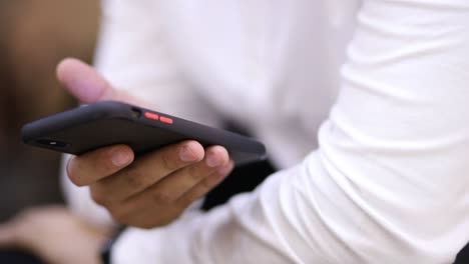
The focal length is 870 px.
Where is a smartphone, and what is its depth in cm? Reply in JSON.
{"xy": [131, 131], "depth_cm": 49.1}
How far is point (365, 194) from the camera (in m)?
0.53
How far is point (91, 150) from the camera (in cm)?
52.6
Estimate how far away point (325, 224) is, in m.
0.54
